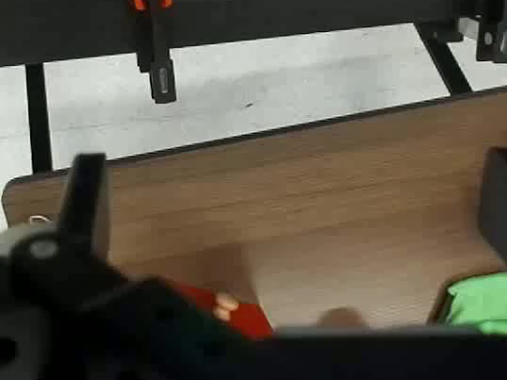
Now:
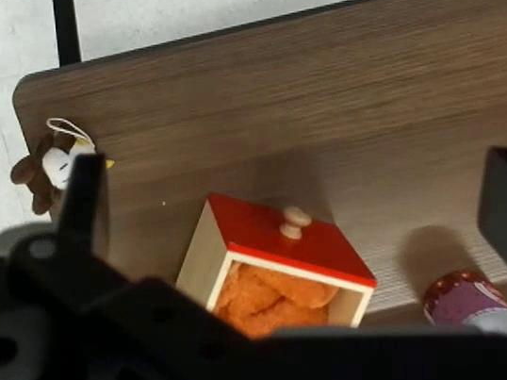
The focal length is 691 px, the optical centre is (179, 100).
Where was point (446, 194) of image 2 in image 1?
[350, 283]
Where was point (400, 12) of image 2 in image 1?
[313, 141]
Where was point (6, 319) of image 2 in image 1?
on the gripper
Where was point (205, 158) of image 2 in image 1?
[155, 250]
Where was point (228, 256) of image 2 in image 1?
hidden
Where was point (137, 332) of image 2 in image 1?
on the gripper
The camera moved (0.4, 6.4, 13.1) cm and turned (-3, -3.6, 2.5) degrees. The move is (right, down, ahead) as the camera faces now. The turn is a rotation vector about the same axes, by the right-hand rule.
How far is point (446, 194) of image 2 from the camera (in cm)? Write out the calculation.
Same point in image 1: (350, 283)
Lens distortion: small
Without the rotation = (350, 283) rotated by (3, 3.6, -2.5) degrees = (402, 239)
Disparity in y = 239 - 194 = 45 px
Pixels from centre = 239 - 100 = 139 px
Depth = (focal length * move down - pixels from centre * move ahead) / disparity = (691 * 6.4 - 139 * 13.1) / 45 = (4422.4 - 1820.9) / 45 = 2601.5 / 45 = 57.8 cm
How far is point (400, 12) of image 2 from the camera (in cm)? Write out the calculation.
Same point in image 1: (313, 141)
Lens distortion: small
Without the rotation = (313, 141) rotated by (3, 3.6, -2.5) degrees = (359, 98)
Disparity in y = 98 - 12 = 86 px
Pixels from centre = 98 - 100 = -2 px
Depth = (focal length * move down - pixels from centre * move ahead) / disparity = (691 * 6.4 - (-2) * 13.1) / 86 = (4422.4 - (-26.2)) / 86 = 4448.6 / 86 = 51.7 cm
